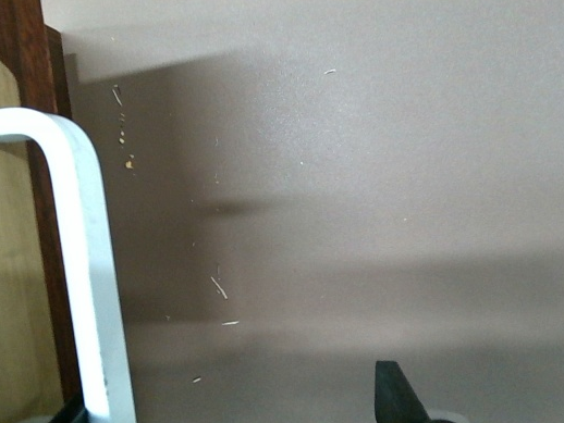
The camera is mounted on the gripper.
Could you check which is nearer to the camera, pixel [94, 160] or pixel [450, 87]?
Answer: pixel [94, 160]
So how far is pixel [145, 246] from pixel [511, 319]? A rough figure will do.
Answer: 23 centimetres
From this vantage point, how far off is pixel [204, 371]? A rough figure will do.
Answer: 28 centimetres
